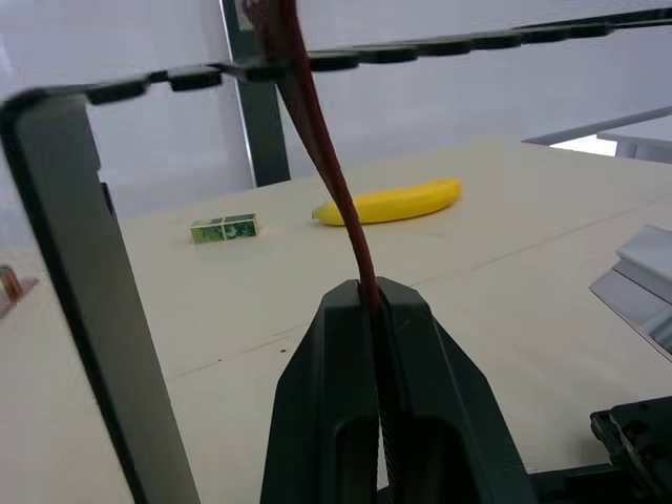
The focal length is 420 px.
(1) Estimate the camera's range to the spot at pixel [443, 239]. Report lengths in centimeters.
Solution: Approx. 43.8 cm
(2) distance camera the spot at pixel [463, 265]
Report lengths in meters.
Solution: Approx. 0.381 m
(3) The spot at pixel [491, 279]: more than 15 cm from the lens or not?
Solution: Yes
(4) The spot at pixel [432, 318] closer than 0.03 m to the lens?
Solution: No
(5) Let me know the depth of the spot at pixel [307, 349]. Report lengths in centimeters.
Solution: Approx. 7.2 cm
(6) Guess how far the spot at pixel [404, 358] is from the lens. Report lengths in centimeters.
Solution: Approx. 6.5 cm
